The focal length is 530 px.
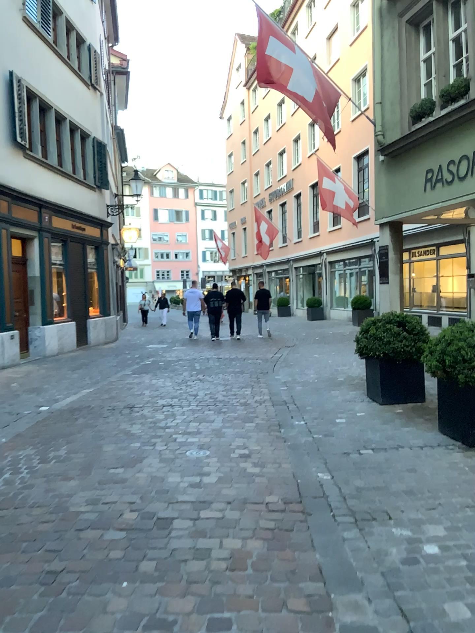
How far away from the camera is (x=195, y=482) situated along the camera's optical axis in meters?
3.52

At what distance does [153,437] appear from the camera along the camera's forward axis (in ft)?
15.0

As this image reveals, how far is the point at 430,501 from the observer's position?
3.17m

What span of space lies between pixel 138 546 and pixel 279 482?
47.8 inches

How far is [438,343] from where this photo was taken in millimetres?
4438

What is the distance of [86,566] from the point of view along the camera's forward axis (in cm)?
244

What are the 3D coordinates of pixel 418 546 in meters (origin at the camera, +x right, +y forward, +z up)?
(0.91, 2.64, -1.19)

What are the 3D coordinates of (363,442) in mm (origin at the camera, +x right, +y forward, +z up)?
(1063, 4410, -1113)

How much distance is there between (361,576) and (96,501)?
1.64 meters

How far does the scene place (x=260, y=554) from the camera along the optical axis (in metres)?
2.58

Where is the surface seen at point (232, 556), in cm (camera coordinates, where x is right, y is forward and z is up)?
(-2, 255, -119)

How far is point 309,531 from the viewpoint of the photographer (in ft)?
9.32

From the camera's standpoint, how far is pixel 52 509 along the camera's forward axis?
3.13 metres

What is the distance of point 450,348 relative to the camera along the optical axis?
13.5ft
